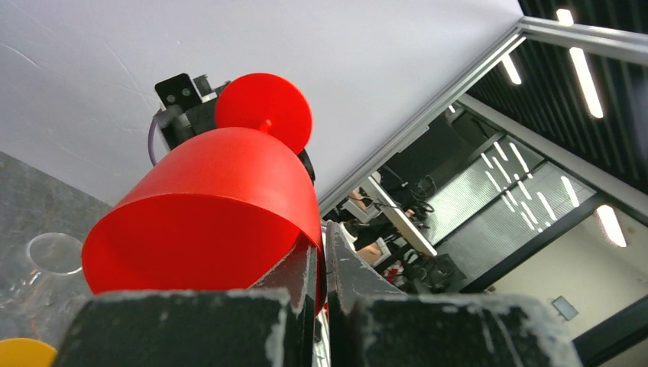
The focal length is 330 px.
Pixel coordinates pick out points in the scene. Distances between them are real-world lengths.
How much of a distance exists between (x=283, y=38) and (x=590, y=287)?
4.126m

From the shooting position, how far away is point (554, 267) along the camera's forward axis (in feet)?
12.019

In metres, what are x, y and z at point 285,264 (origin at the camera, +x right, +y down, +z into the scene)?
(-0.012, 0.022, 0.092)

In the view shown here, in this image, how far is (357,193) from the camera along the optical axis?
3.620 ft

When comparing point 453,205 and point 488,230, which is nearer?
point 488,230

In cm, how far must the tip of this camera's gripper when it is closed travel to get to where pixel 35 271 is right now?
36.9

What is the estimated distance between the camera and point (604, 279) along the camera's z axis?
332.7 centimetres

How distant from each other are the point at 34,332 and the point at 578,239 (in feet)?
14.818

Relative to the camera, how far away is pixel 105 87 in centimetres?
62.4

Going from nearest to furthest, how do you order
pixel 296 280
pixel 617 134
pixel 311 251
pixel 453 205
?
pixel 296 280
pixel 311 251
pixel 617 134
pixel 453 205

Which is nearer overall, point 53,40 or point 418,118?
point 53,40

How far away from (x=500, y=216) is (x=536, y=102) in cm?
146.7

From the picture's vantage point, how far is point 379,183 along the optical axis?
1.175 meters

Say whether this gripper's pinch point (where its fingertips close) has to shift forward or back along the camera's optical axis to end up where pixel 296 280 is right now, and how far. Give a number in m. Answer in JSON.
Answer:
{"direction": "back", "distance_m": 0.070}

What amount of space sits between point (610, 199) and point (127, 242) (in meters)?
4.527

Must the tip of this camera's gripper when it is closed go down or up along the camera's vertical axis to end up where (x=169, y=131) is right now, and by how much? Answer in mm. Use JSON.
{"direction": "up", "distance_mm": 70}

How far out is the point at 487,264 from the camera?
409.9cm

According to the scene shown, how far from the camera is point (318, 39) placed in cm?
66.6

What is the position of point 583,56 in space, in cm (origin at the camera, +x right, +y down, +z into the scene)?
(198.5, -99.5, 254.9)

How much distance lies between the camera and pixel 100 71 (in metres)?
0.607

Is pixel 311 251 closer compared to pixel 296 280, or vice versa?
pixel 296 280

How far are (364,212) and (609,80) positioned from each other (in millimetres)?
2695

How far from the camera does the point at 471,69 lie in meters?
0.762

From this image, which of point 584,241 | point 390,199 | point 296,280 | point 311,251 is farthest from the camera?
point 584,241

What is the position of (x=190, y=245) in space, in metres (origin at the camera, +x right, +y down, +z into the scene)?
(-0.064, 0.028, 0.152)

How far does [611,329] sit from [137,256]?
416.2 cm

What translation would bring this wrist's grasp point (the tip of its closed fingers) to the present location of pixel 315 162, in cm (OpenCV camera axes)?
(-3.3, -7.3, 66.5)
